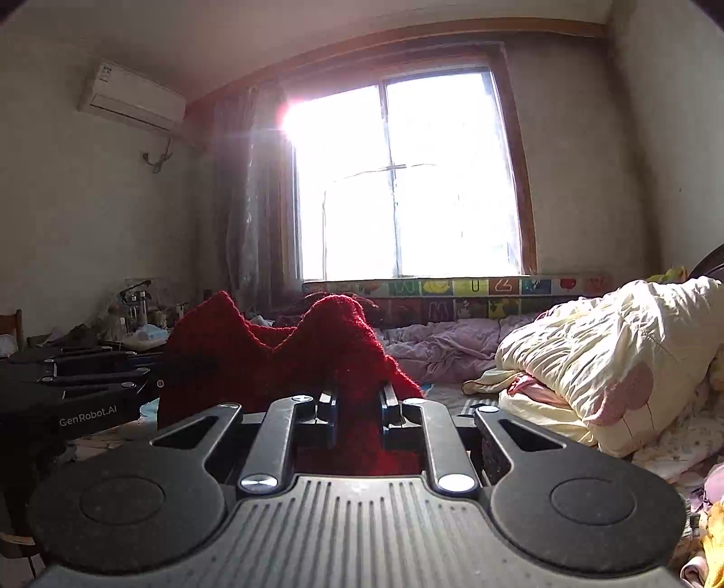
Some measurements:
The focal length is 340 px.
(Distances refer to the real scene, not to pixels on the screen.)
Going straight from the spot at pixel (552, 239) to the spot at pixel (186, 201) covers 2.33 metres.
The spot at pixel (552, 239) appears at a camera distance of 1.45 metres.
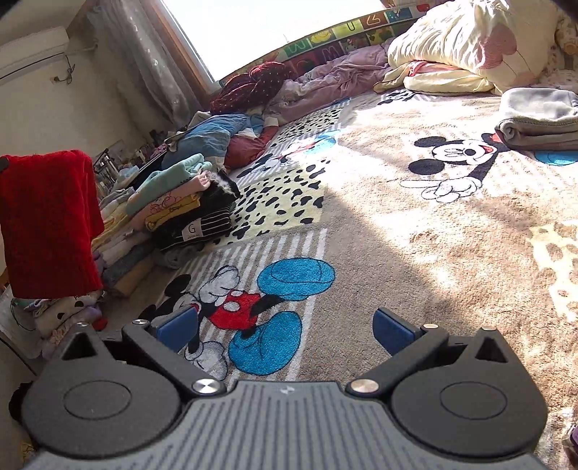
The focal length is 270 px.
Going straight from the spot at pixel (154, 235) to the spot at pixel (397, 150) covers 0.55 metres.
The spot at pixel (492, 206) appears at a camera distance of 0.27 metres.
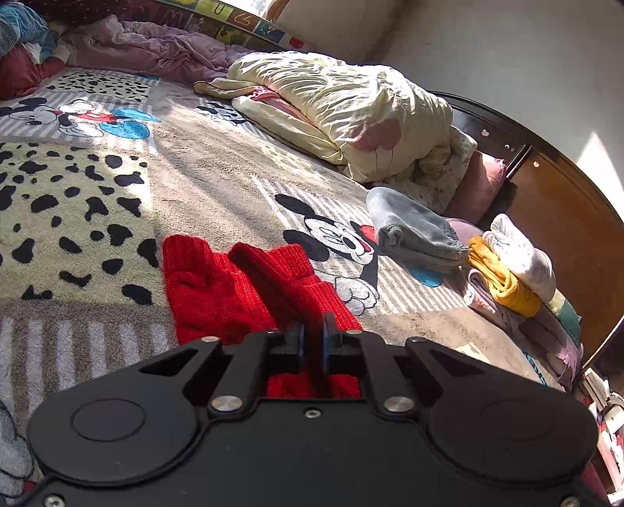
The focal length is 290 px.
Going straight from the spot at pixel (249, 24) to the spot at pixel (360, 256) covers 1.40 metres.
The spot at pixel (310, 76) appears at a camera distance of 0.79 metres.
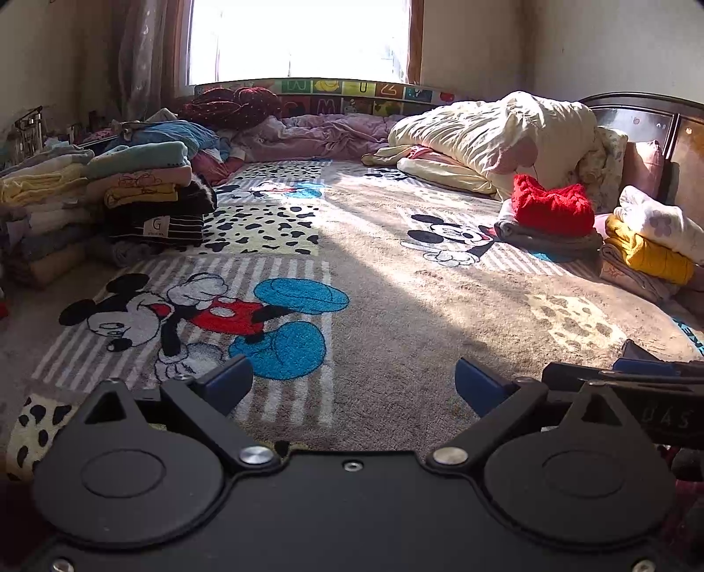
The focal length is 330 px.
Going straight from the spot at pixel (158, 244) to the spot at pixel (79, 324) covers 0.24 metres.
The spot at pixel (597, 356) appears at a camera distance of 0.30 metres.
